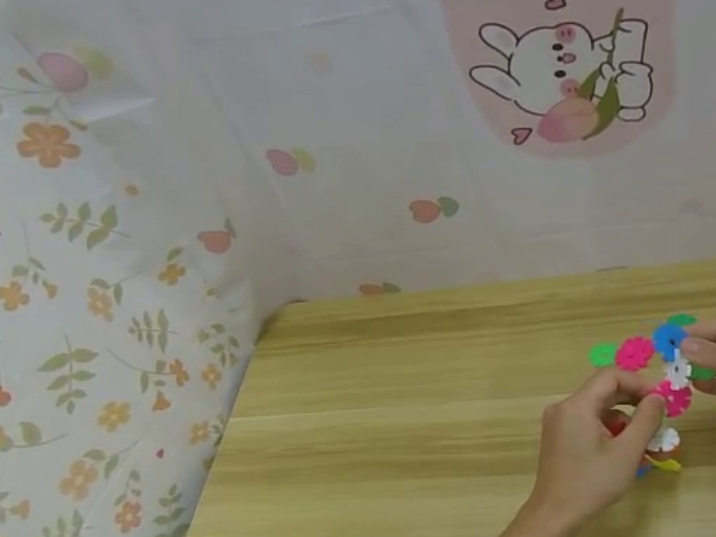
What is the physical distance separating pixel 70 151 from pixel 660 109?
0.484m

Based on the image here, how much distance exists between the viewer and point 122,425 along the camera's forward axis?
24.72 inches

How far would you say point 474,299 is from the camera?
75.7 cm

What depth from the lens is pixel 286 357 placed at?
2.565ft

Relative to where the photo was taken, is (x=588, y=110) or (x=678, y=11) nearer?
(x=678, y=11)

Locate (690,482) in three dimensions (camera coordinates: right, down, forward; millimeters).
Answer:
(273, 196, 498)

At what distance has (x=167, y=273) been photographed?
698 millimetres

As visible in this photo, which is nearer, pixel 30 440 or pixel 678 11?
pixel 678 11

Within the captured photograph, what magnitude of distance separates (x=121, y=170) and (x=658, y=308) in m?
0.520

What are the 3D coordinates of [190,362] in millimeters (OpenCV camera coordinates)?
(-169, 110, 726)

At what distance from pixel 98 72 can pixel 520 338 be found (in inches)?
17.70

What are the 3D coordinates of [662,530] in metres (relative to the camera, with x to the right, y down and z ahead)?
(0.237, 0.228, 0.472)

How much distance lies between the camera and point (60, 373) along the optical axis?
1.907ft

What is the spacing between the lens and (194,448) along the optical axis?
2.289 feet

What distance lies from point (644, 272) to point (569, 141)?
0.660ft

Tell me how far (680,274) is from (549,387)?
0.661 ft

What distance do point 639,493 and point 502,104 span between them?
38.7cm

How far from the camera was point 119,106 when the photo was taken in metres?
0.587

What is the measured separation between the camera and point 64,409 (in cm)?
58.2

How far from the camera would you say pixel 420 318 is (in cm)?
76.3
